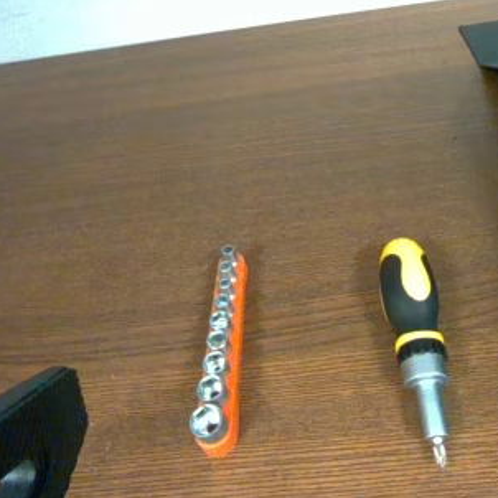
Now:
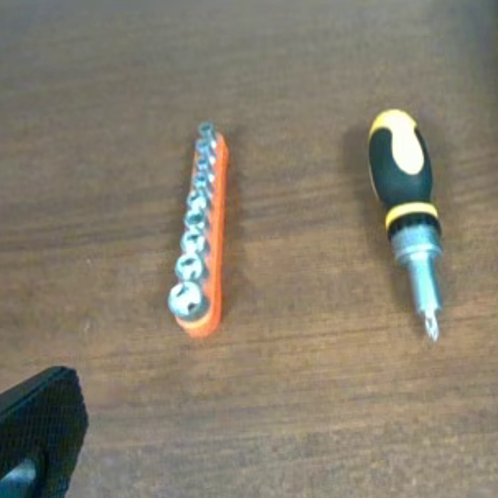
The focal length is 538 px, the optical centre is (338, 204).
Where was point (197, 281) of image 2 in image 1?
[217, 402]
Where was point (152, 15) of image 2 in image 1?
[180, 135]
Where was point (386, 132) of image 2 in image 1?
[396, 259]
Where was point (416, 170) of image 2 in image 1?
[423, 297]
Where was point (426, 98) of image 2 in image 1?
[432, 222]
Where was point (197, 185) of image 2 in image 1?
[218, 305]
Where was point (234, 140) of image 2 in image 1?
[253, 259]
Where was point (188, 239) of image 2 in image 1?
[210, 360]
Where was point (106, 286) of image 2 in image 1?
[129, 402]
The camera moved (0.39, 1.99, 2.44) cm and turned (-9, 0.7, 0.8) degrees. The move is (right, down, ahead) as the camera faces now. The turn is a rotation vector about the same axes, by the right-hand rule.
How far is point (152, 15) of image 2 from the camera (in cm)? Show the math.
Match in image 1: (180, 135)
Lens distortion: small
Without the rotation = (180, 135) rotated by (9, -0.7, -0.8) degrees = (166, 49)
Disparity in y = 49 - 15 = 34 px
Pixels from centre = 49 - 204 = -155 px
Depth = (focal length * move down - pixels from centre * move ahead) / disparity = (538 * 1.99 - (-155) * 2.44) / 34 = (1070.62 - (-378.2)) / 34 = 1448.82 / 34 = 42.6 cm
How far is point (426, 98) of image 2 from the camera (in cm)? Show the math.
Match in image 1: (432, 222)
Lens distortion: small
Without the rotation = (432, 222) rotated by (9, -0.7, -0.8) degrees = (426, 136)
Disparity in y = 136 - 98 = 38 px
Pixels from centre = 136 - 204 = -68 px
Depth = (focal length * move down - pixels from centre * move ahead) / disparity = (538 * 1.99 - (-68) * 2.44) / 38 = (1070.62 - (-165.92)) / 38 = 1236.54 / 38 = 32.5 cm
